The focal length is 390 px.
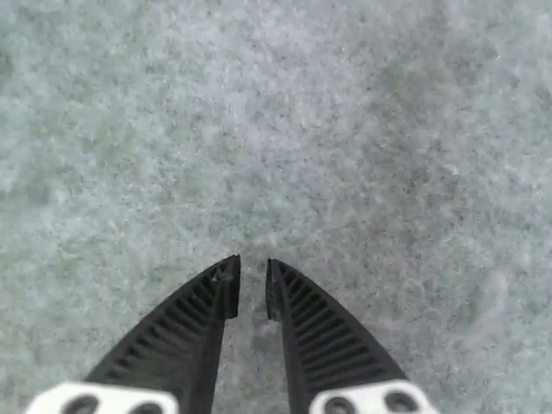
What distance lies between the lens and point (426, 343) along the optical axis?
14.7cm

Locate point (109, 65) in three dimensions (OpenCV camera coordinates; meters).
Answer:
(-0.062, -0.051, 0.139)

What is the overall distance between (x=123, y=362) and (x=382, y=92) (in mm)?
126

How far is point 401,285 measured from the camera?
0.483 feet

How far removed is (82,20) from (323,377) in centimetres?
14.2

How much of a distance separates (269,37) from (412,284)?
0.11m

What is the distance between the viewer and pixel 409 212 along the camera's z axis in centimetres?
14.9

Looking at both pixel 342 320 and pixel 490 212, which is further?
pixel 490 212

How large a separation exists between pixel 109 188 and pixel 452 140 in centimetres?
13.0

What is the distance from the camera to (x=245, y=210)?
142 millimetres

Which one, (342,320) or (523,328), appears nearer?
(342,320)

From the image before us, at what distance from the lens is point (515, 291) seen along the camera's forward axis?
15.3 cm

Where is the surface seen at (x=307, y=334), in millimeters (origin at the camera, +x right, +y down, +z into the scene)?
(6, 32, 97)

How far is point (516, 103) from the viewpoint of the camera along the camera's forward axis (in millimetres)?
157

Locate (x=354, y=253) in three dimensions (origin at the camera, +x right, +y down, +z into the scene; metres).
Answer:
(0.027, 0.017, 0.146)

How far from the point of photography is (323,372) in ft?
0.29

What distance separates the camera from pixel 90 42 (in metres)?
0.14

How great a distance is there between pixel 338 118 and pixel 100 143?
8.7 cm

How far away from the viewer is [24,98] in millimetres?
135

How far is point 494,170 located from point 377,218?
0.05 meters
